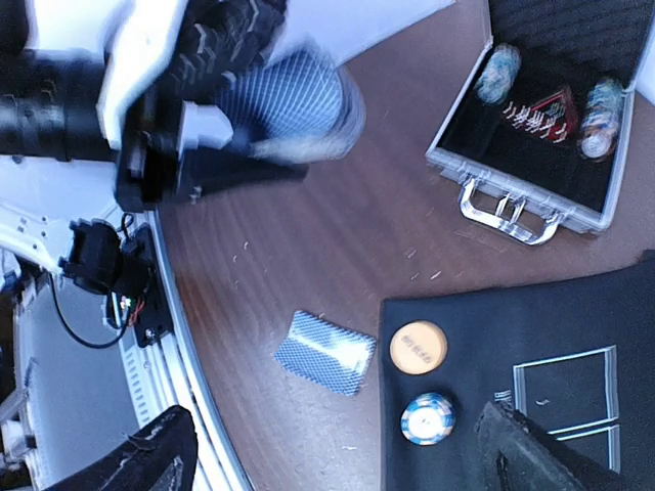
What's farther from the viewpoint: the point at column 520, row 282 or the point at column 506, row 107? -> point at column 506, row 107
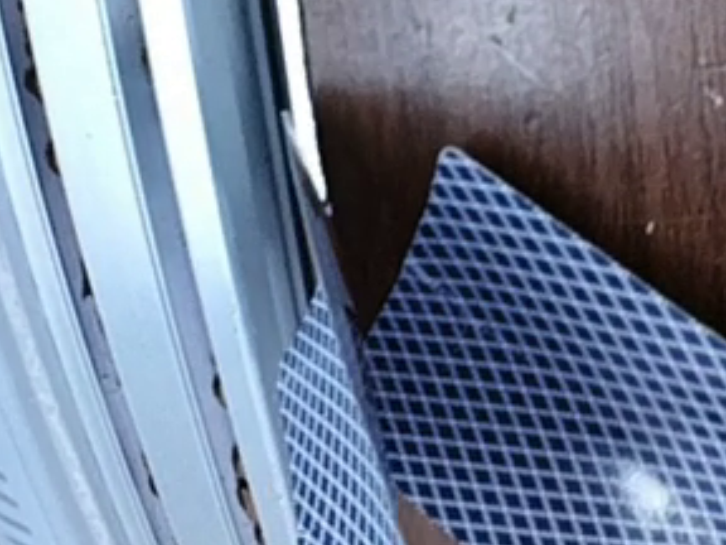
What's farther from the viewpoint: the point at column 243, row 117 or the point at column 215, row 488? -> point at column 215, row 488
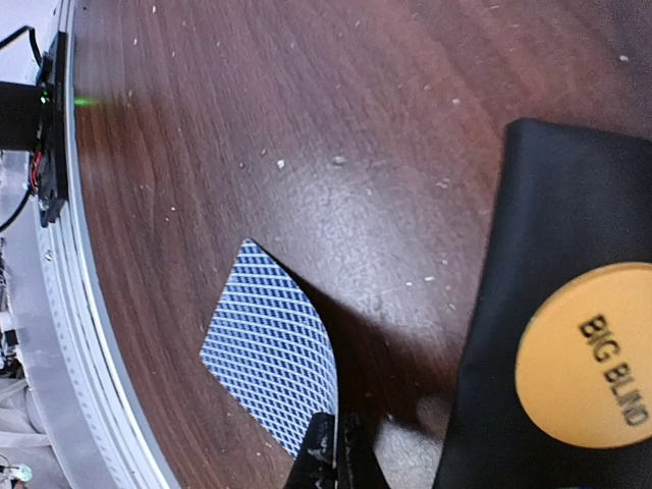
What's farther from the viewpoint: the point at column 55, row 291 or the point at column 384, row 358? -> point at column 55, row 291
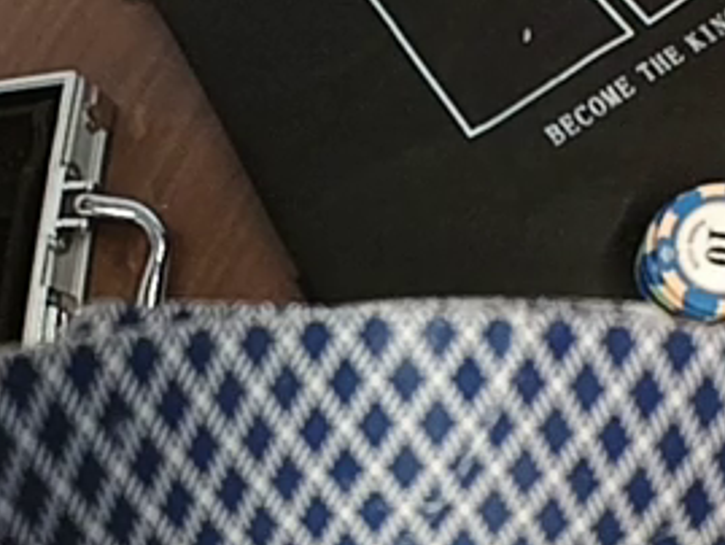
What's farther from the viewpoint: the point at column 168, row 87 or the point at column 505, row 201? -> point at column 168, row 87
